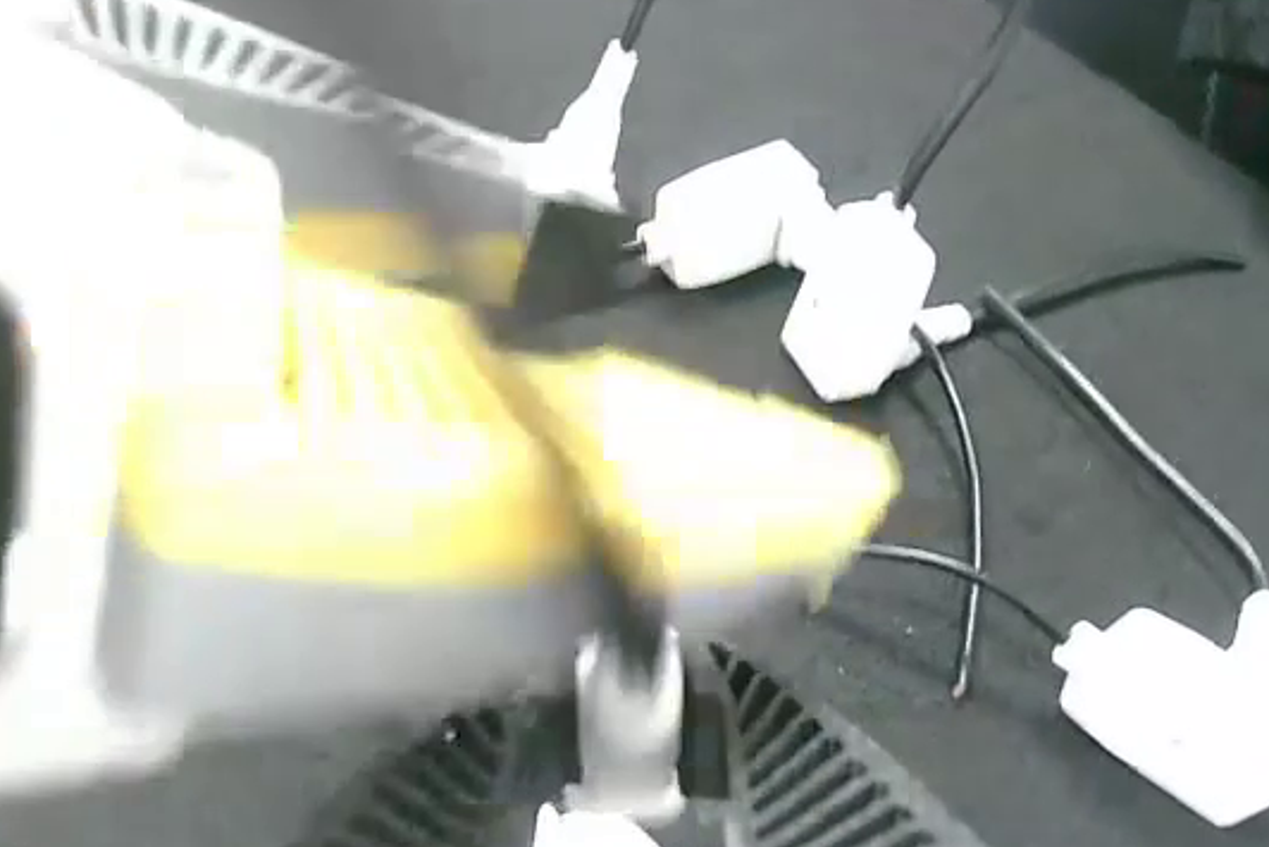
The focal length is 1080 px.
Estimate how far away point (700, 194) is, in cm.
32.5
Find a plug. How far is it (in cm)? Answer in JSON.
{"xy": [1184, 707], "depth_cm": 24.8}
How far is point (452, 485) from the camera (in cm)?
7.1
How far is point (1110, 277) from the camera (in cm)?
37.5
